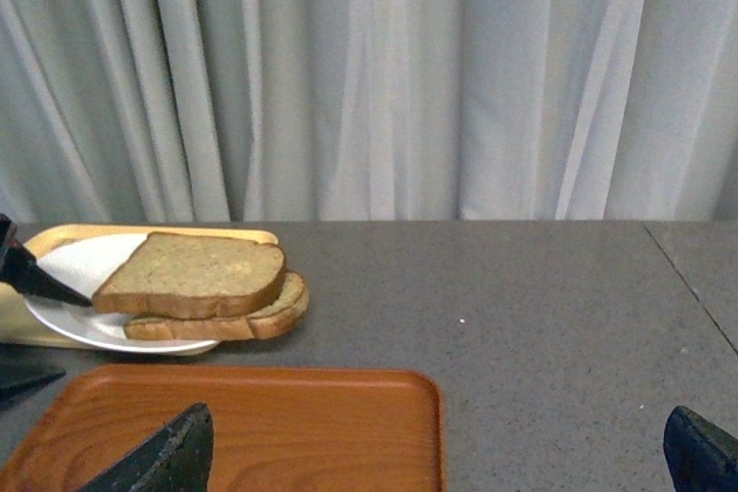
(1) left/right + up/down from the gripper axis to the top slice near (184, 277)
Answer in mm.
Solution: Left: 189 mm; down: 149 mm
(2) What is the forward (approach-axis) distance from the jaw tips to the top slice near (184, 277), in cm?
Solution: 33.7 cm
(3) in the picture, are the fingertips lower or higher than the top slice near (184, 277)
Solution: Lower
